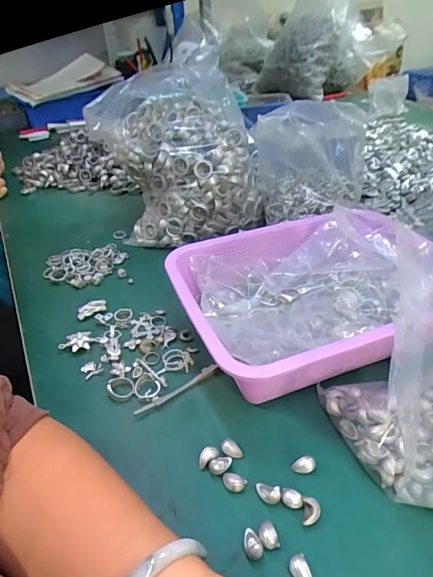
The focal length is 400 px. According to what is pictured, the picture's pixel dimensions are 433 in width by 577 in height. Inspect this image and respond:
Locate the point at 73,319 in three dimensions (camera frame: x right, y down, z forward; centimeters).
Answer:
(-17.8, 3.8, 50.0)

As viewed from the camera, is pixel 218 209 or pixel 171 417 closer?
pixel 171 417

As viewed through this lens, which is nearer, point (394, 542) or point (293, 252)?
point (394, 542)

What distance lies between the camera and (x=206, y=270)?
0.482 meters

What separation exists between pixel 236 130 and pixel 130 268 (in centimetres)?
25.0

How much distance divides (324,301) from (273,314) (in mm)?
57

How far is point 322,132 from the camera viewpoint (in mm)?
601

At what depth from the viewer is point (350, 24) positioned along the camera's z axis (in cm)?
138.6

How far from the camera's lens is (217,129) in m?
0.567

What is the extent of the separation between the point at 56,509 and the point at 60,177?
71.9 cm

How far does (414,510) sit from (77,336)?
1.193ft

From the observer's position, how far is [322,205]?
58.8 centimetres

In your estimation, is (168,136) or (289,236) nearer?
(289,236)

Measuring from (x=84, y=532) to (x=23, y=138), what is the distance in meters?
1.088

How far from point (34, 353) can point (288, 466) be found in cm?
29.6

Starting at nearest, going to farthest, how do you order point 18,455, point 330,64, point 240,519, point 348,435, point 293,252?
point 18,455 → point 240,519 → point 348,435 → point 293,252 → point 330,64

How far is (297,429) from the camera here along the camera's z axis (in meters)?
0.369

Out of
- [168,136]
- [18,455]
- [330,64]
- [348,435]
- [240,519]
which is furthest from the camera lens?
[330,64]

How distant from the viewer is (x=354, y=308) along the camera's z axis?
1.430 feet

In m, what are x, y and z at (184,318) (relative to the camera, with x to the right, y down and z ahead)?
(-0.039, 0.037, 0.495)

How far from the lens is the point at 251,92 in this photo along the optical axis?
1366 millimetres

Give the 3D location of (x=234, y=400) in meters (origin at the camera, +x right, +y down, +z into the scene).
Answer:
(0.018, 0.111, 0.398)

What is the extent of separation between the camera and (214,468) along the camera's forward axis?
33.4 centimetres
